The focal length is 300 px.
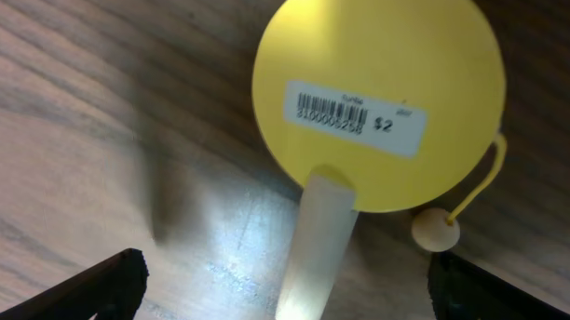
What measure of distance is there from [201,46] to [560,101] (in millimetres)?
90

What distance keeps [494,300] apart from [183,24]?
9.8 centimetres

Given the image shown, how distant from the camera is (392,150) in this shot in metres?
0.06

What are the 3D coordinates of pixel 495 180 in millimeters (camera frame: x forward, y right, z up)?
(83, 58, -6)

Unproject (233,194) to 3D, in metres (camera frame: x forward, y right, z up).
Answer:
(0.094, -0.016, -0.011)

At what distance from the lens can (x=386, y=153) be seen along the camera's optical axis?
6.2 cm

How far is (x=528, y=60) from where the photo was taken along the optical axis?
7.1 cm

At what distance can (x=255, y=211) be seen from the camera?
96 millimetres

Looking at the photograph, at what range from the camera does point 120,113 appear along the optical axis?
0.09 metres

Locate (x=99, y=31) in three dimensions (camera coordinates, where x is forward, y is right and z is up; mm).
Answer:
(79, -49, 34)

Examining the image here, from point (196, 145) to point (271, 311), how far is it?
0.07m

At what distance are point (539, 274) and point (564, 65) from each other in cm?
6.4

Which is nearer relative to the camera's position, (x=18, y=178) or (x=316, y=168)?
(x=316, y=168)

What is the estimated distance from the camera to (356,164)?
0.07 m

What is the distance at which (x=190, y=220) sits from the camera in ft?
0.33

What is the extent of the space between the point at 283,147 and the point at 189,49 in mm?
36

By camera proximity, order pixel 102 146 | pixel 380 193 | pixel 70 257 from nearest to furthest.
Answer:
pixel 380 193 → pixel 102 146 → pixel 70 257

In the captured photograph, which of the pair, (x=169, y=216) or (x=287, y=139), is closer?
(x=287, y=139)

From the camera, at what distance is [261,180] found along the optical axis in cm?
9.1

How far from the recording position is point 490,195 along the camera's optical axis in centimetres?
8.5

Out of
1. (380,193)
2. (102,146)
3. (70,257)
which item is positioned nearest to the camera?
(380,193)

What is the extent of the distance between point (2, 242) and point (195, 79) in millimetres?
104
